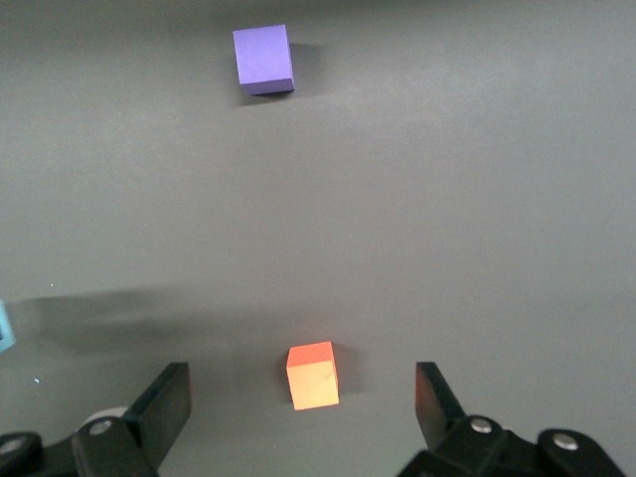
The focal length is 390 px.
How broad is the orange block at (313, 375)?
about 0.065 metres
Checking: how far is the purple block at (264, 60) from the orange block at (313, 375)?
about 0.396 metres
